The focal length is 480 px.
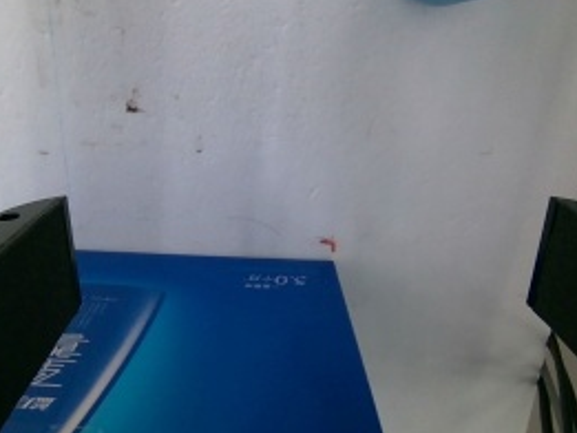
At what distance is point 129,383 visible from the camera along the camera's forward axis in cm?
17.5

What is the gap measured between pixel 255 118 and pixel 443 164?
0.107 m

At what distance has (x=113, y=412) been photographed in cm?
16.1

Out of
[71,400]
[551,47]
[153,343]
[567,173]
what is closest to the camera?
[71,400]

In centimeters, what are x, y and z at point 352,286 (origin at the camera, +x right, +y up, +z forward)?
(3.8, -4.2, 29.4)

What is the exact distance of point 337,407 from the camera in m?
0.173

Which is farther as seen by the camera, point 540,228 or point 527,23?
point 540,228

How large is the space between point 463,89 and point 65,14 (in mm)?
211

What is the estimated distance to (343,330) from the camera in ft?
0.719

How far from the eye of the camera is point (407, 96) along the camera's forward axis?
10.15 inches

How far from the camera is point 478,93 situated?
0.259 metres

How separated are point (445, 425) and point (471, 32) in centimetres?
25.0

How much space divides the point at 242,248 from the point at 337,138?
84 millimetres

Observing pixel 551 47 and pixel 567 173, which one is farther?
pixel 567 173

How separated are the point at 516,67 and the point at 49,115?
250 millimetres

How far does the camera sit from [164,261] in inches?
10.67

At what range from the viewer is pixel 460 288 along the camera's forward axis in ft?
0.977

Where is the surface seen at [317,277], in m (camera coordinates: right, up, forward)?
(0.015, -0.033, 0.266)

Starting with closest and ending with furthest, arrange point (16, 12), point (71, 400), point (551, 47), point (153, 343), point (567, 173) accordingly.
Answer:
point (71, 400)
point (153, 343)
point (16, 12)
point (551, 47)
point (567, 173)

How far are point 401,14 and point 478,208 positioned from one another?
0.384 ft

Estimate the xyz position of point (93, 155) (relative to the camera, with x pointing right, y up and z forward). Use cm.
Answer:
(-10.8, 3.4, 25.9)

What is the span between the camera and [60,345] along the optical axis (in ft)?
0.624

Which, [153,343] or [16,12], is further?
[16,12]
